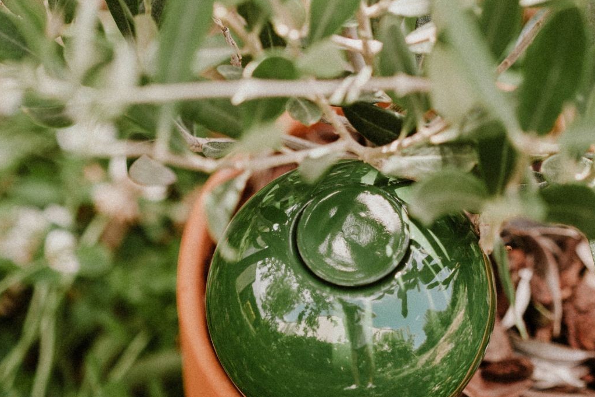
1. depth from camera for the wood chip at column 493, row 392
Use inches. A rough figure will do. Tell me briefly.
23 inches from the camera.
